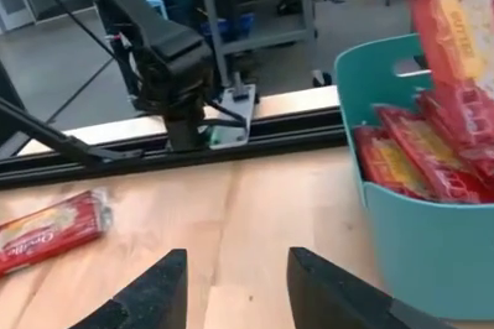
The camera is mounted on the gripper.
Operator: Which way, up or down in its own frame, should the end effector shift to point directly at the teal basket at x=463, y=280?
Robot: down
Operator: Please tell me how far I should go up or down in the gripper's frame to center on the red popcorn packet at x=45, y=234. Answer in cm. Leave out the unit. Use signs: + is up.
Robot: -15.3
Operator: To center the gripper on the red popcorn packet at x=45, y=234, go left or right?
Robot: left
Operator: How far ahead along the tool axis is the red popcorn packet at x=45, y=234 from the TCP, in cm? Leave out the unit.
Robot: 32.7
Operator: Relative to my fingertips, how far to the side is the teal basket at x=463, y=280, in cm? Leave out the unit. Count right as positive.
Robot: 14.8
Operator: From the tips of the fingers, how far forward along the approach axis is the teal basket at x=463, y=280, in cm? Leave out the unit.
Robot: 10.8
